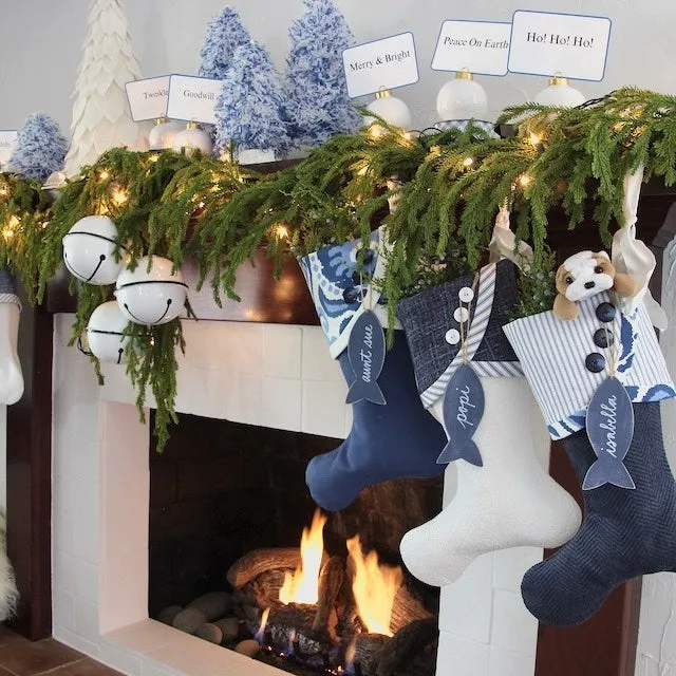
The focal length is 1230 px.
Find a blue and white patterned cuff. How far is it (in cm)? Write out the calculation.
Position in the image: (588, 360)
Edge pixels: (523, 364), (660, 354)
Apparent size = √((660 − 523)² + (364 − 354)²) = 137 px
Real size ≈ 18.3 cm
Distance = focal length × real size / apparent size = 1230 × 18.3 / 137 = 164.3 cm
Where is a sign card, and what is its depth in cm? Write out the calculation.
Position in the image: (559, 44)
Edge pixels: (511, 41), (607, 49)
Apparent size = √((607 − 511)² + (49 − 41)²) = 96 px
Real size ≈ 14.8 cm
Distance = focal length × real size / apparent size = 1230 × 14.8 / 96 = 189.6 cm
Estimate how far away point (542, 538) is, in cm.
172.0
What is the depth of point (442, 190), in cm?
177.2
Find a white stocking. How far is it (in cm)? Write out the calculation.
Position in the image: (494, 492)
Edge pixels: (442, 585), (537, 406)
Apparent size = √((537 − 442)² + (585 − 406)²) = 203 px
Real size ≈ 28.6 cm
Distance = focal length × real size / apparent size = 1230 × 28.6 / 203 = 173.3 cm
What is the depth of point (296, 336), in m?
2.404
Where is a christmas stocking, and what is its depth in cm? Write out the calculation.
Position in the image: (480, 440)
Edge pixels: (464, 279), (492, 548)
Apparent size = √((492 − 464)² + (548 − 279)²) = 270 px
Real size ≈ 38.4 cm
Distance = focal length × real size / apparent size = 1230 × 38.4 / 270 = 174.9 cm
